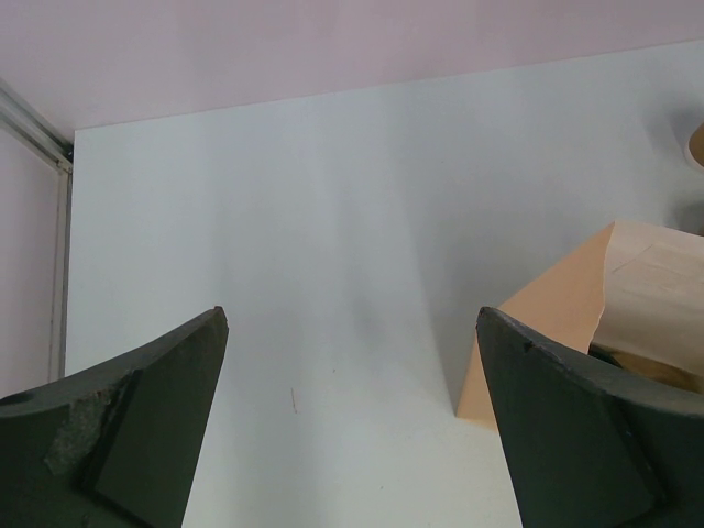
Q1. i need the depth for pixel (290, 341)
[cm] No need to be exact. Digits only.
A1. 47

Q2. What's the camera depth reading for pixel (142, 278), in cm? No need to be exact. Digits only.
A2. 49

Q3. How much further from the lens than the bag near (616, 297) is pixel (673, 40), in cm? No need to be exact. Digits only. Answer "n/a" if you can't see it.
A3. 29

